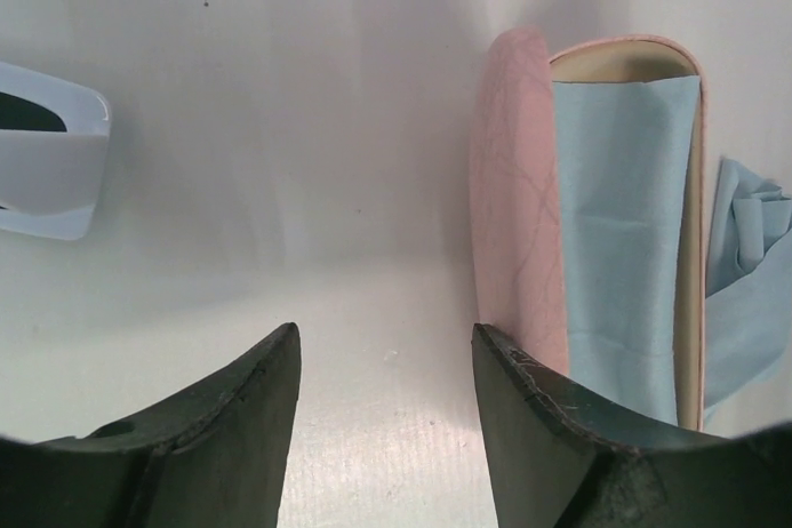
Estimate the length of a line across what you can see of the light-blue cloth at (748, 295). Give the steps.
Physical size ≈ 9.6 cm
Opposite edges: (735, 391), (764, 179)
Size in the image = √((764 − 735)² + (391 − 179)²) = 214 px
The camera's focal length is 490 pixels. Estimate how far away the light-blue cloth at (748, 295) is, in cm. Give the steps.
Depth = focal length × physical size ÷ size in the image = 490 × 9.6 ÷ 214 = 22.0 cm
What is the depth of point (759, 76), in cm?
21.2
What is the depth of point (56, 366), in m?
0.154
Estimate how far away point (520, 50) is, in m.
0.128
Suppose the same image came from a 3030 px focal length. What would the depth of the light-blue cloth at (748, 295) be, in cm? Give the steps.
Depth = focal length × physical size ÷ size in the image = 3030 × 9.6 ÷ 214 = 135.9 cm
